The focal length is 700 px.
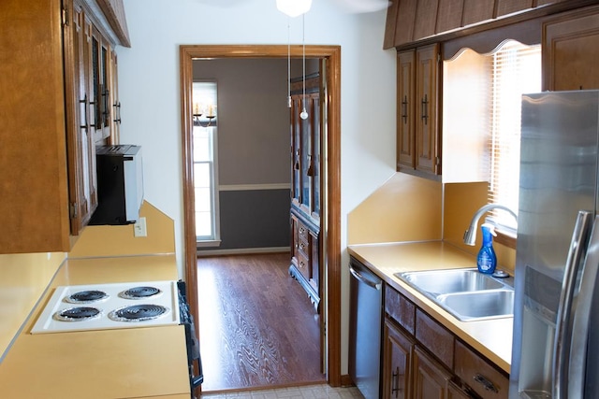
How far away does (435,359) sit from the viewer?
114 inches

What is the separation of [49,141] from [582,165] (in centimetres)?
135

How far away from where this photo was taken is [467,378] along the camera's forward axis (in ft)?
8.52

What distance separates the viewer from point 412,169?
12.5 feet

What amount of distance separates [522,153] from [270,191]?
5.94m

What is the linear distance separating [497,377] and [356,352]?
1704 mm

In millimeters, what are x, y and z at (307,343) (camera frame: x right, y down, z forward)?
(56, 1010, 4902)

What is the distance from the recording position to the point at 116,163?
2.54 m

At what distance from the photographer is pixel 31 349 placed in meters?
2.48

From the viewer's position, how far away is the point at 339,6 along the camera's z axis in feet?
12.7

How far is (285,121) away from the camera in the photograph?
764 cm

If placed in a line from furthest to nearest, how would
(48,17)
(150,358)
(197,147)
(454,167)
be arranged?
(197,147) → (454,167) → (150,358) → (48,17)

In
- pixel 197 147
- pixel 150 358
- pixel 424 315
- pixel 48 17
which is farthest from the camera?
pixel 197 147

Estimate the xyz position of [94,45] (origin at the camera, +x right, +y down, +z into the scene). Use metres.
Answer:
(-0.79, -0.59, 2.69)

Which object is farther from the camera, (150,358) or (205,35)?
(205,35)

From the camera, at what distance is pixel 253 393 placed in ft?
13.3

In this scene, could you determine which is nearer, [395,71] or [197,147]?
[395,71]

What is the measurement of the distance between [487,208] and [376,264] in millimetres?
704

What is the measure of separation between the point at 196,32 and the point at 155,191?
35.0 inches

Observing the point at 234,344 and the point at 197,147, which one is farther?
the point at 197,147

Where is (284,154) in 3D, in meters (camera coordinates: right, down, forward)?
(-0.16, -0.50, 7.73)

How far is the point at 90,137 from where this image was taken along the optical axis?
225cm

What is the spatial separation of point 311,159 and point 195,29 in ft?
6.42
